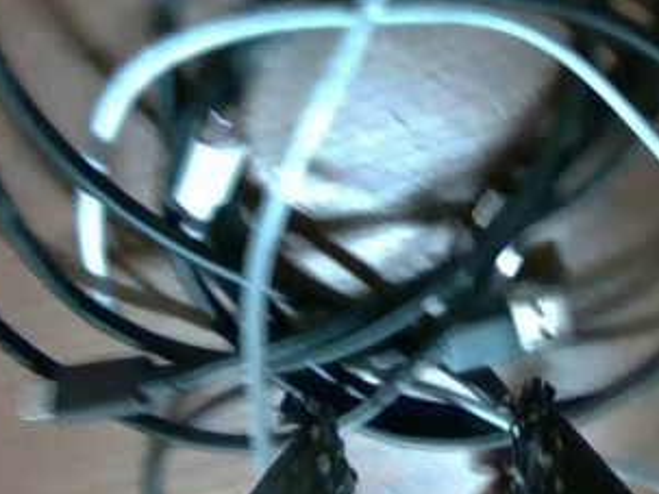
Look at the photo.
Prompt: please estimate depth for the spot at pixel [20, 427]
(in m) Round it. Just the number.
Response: 0.20

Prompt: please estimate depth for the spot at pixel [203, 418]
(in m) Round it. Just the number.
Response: 0.20

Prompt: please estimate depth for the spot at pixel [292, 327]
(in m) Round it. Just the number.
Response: 0.16

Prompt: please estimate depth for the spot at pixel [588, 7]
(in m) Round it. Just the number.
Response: 0.12

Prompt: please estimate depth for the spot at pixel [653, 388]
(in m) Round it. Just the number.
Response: 0.17

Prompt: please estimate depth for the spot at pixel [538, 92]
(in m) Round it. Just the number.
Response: 0.14

